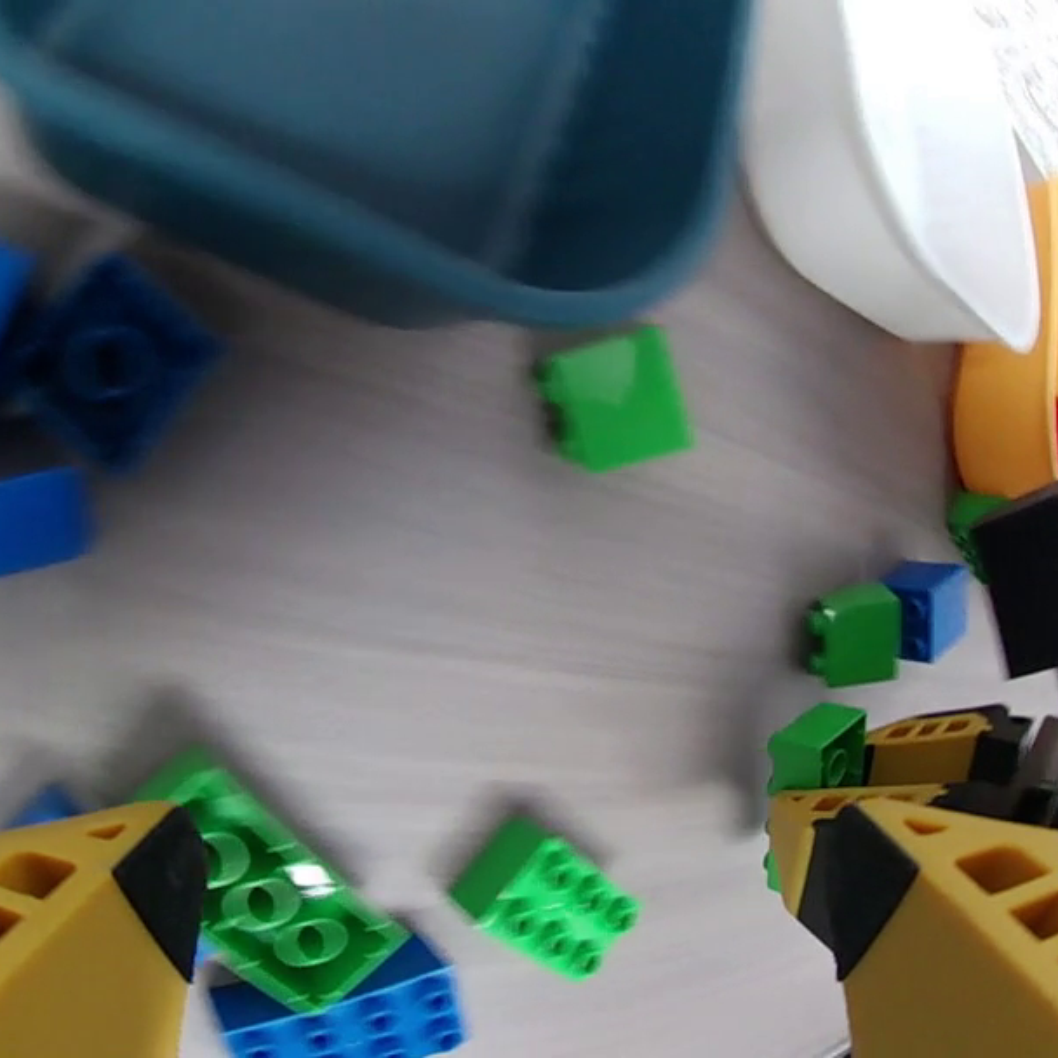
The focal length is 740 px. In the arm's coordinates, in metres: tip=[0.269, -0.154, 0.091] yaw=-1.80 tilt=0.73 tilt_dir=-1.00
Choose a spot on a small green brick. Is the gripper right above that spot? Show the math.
Small green brick: at (547, 897)
Going straight down, the gripper lands at: (305, 734)
Error right in the picture ≈ 0.056 m
Error up in the picture ≈ -0.049 m
Picture right, in the arm's axes = (cos(yaw), sin(yaw)) = (cos(-1.80), sin(-1.80)) = (-0.227, -0.974)
Picture up, in the arm's axes = (-sin(yaw), cos(yaw)) = (0.974, -0.227)
Move = error right × picture right + error up × picture up = 0.056 × (-0.227, -0.974) + (-0.049) × (0.974, -0.227) = (-0.060, -0.043) m
Target = tip + move = (0.269, -0.154) + (-0.060, -0.043) = (0.209, -0.197) m
Distance to move = √((-0.060)² + (-0.043)²) = 0.074 m
Lined up (within 0.02 m)? 0.074 ≥ 0.02, so no
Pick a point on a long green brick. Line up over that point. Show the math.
Long green brick: at (277, 891)
Going straight down, the gripper lands at: (305, 734)
Error right in the picture ≈ -0.016 m
Error up in the picture ≈ -0.029 m
Picture right, in the arm's axes = (cos(yaw), sin(yaw)) = (cos(-1.80), sin(-1.80)) = (-0.227, -0.974)
Picture up, in the arm's axes = (-sin(yaw), cos(yaw)) = (0.974, -0.227)
Move = error right × picture right + error up × picture up = -0.016 × (-0.227, -0.974) + (-0.029) × (0.974, -0.227) = (-0.025, 0.022) m
Target = tip + move = (0.269, -0.154) + (-0.025, 0.022) = (0.244, -0.132) m
Distance to move = √((-0.025)² + 0.022²) = 0.033 m
Lined up to begin with (within 0.02 m)? 0.033 ≥ 0.02, so no
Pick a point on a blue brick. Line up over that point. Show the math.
Blue brick: at (338, 1010)
Going straight down, the gripper lands at: (305, 734)
Error right in the picture ≈ -0.004 m
Error up in the picture ≈ -0.069 m
Picture right, in the arm's axes = (cos(yaw), sin(yaw)) = (cos(-1.80), sin(-1.80)) = (-0.227, -0.974)
Picture up, in the arm's axes = (-sin(yaw), cos(yaw)) = (0.974, -0.227)
Move = error right × picture right + error up × picture up = -0.004 × (-0.227, -0.974) + (-0.069) × (0.974, -0.227) = (-0.066, 0.020) m
Target = tip + move = (0.269, -0.154) + (-0.066, 0.020) = (0.203, -0.134) m
Distance to move = √((-0.066)² + 0.020²) = 0.069 m
Lined up to begin with (within 0.02 m)? 0.069 ≥ 0.02, so no
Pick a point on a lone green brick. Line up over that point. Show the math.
Lone green brick: at (616, 397)
Going straight down, the gripper lands at: (305, 734)
Error right in the picture ≈ 0.072 m
Error up in the picture ≈ 0.079 m
Picture right, in the arm's axes = (cos(yaw), sin(yaw)) = (cos(-1.80), sin(-1.80)) = (-0.227, -0.974)
Picture up, in the arm's axes = (-sin(yaw), cos(yaw)) = (0.974, -0.227)
Move = error right × picture right + error up × picture up = 0.072 × (-0.227, -0.974) + 0.079 × (0.974, -0.227) = (0.061, -0.088) m
Target = tip + move = (0.269, -0.154) + (0.061, -0.088) = (0.330, -0.242) m
Distance to move = √(0.061² + (-0.088)²) = 0.107 m
Lined up to begin with (within 0.02 m)? 0.107 ≥ 0.02, so no
